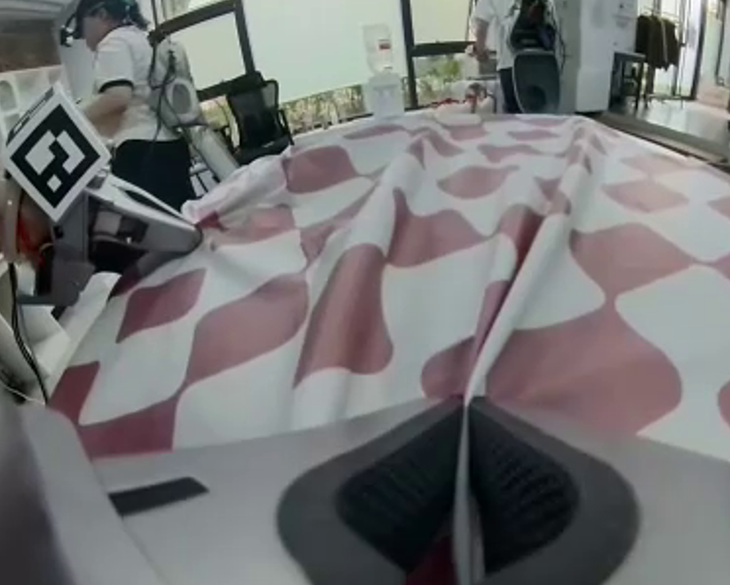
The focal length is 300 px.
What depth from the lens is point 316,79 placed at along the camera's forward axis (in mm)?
2858

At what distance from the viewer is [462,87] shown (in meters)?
2.114

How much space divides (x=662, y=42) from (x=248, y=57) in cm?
534.9

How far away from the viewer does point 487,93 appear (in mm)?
2332

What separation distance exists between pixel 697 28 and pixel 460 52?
500.4 cm

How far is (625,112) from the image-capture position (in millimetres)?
2272

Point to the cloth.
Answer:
[626, 297]

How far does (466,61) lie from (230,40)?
2.465m

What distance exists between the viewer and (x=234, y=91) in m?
2.543

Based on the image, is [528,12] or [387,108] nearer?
[528,12]

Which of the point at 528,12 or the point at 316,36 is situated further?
the point at 316,36

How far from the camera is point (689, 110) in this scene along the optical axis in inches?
79.84

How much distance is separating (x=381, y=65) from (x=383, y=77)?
0.387 feet

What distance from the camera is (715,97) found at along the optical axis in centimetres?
209.2

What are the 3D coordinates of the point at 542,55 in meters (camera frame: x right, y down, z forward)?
(0.941, -1.413, 1.182)

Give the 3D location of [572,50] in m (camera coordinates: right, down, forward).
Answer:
(2.045, -2.683, 2.007)

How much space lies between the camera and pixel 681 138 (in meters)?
1.479
